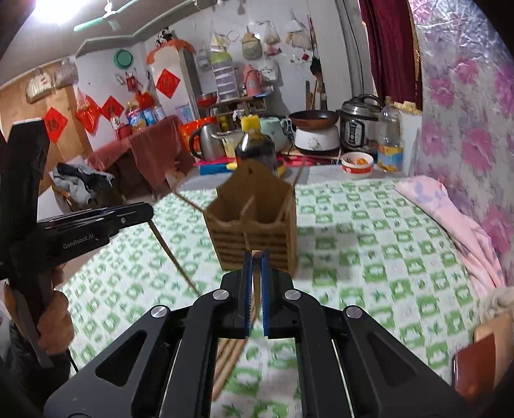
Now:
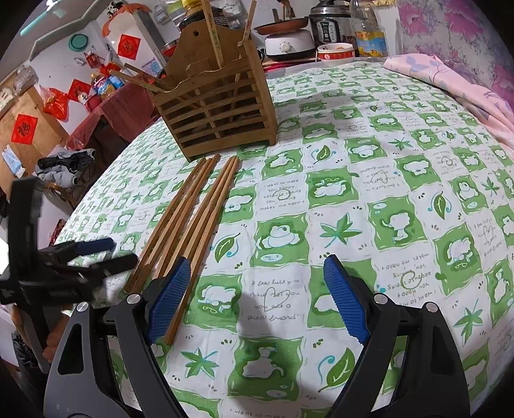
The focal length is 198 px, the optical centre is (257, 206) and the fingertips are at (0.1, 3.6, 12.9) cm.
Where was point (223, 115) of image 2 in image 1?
[258, 247]
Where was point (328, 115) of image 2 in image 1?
[335, 260]
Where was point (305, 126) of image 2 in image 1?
[316, 268]
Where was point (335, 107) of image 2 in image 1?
[343, 249]
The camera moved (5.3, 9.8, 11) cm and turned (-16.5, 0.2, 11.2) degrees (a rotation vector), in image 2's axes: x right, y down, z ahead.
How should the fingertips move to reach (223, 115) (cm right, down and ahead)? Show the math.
In image 1: (258, 247)
Lens distortion: too large to triangulate
Depth by eye ≈ 22.8 cm
Right of the camera ≈ -4.3 cm
Down from the camera ≈ -11.4 cm
Offset = (right, down, depth) - fingertips = (-4.3, -11.4, 22.8) - (0.1, 3.6, 12.9) = (-4.4, -15.0, 9.9) cm
Between the fingers? no
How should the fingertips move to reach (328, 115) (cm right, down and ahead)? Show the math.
In image 1: (335, 260)
Lens distortion: too large to triangulate
Depth by eye ≈ 25.0 cm
Right of the camera ≈ 10.2 cm
Down from the camera ≈ -13.0 cm
Offset = (right, down, depth) - fingertips = (10.2, -13.0, 25.0) - (0.1, 3.6, 12.9) = (10.1, -16.6, 12.1) cm
Between the fingers? no
